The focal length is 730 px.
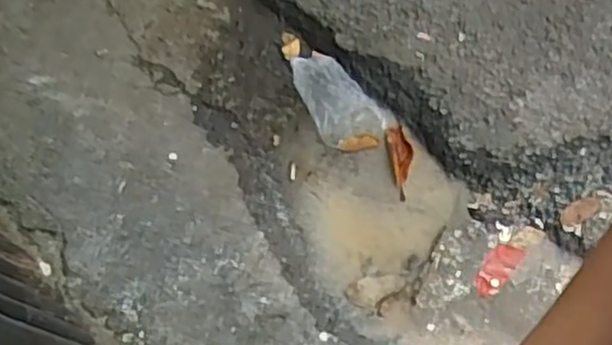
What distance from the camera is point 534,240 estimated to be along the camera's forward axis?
1347 mm

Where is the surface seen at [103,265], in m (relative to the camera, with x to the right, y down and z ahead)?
(-0.376, 0.174, 1.396)

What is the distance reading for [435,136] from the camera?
1.45 m

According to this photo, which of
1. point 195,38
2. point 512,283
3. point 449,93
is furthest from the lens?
point 195,38

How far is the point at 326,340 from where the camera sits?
1.31m

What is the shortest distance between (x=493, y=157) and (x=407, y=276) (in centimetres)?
29.0

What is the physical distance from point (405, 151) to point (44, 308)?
28.61 inches

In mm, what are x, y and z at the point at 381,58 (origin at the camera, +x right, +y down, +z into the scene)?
(160, -239, 1534)

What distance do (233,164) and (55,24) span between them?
554mm

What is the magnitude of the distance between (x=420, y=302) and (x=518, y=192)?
0.29 metres

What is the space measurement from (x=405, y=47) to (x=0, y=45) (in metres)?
0.88

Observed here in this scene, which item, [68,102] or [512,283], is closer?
[512,283]

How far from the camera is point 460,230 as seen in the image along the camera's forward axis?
4.509 ft

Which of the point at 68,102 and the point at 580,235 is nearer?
the point at 580,235

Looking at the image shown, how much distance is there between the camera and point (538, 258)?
1.33 meters

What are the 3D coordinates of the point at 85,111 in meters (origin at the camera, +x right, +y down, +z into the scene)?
(-0.460, -0.128, 1.575)

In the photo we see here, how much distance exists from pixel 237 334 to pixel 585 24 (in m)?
0.95

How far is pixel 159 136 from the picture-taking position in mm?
1538

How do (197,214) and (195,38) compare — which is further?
(195,38)

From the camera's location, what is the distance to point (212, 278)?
1.37 meters

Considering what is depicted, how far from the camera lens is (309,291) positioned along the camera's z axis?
136.1 centimetres

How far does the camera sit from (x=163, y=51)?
162.7cm

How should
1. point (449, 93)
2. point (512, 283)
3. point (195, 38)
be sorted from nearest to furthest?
point (512, 283) → point (449, 93) → point (195, 38)
